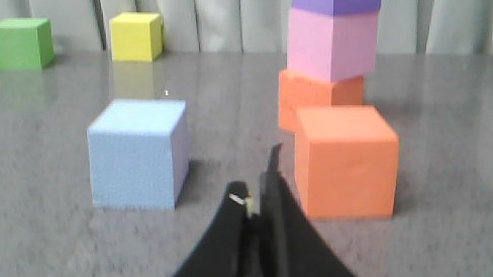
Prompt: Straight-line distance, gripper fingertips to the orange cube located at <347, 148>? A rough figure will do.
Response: about 0.23 metres

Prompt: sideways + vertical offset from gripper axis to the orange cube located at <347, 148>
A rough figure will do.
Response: right: 0.06 metres and down: 0.09 metres

